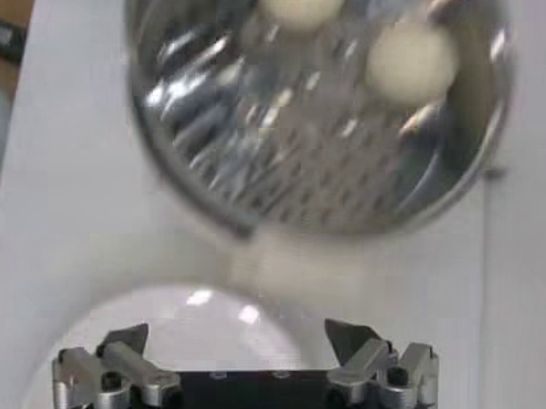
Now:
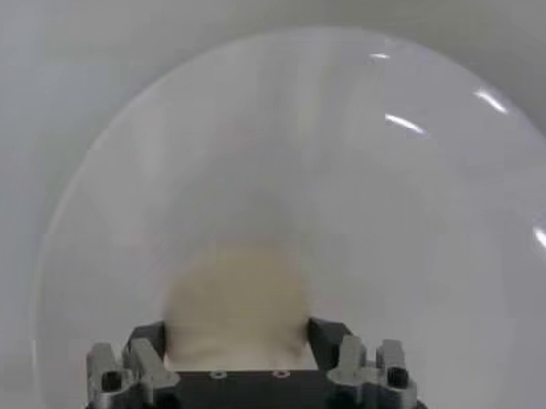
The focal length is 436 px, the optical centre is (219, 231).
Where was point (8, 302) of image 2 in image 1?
[4, 399]
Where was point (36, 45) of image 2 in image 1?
[48, 261]
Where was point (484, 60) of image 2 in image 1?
[285, 302]
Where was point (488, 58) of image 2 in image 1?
[287, 301]
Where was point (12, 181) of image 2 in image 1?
[20, 333]
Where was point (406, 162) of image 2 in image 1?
[231, 354]
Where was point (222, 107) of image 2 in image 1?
[138, 315]
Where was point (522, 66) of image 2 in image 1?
[305, 308]
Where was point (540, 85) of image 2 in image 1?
[313, 319]
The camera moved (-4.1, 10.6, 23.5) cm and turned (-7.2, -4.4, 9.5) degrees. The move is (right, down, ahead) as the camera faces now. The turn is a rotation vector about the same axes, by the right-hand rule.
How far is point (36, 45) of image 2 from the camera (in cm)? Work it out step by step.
Match in image 1: (48, 261)
Lens distortion: small
Corrected for the turn = (48, 261) rotated by (7.2, 4.4, -9.5) degrees = (89, 231)
Disparity in y = 231 - 45 = 186 px
Pixels from centre = 231 - 231 = 0 px
Depth = (focal length × move down - pixels from centre × move ahead) / disparity = (436 × 10.6 - 0 × 23.5) / 186 = (4621.6 - 0) / 186 = 4621.6 / 186 = 24.8 cm
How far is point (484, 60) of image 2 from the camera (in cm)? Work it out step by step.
Match in image 1: (285, 302)
Lens distortion: small
Corrected for the turn = (285, 302) rotated by (7.2, 4.4, -9.5) degrees = (325, 233)
Disparity in y = 233 - 60 = 173 px
Pixels from centre = 233 - 231 = 2 px
Depth = (focal length × move down - pixels from centre × move ahead) / disparity = (436 × 10.6 - 2 × 23.5) / 173 = (4621.6 - 47) / 173 = 4574.6 / 173 = 26.4 cm
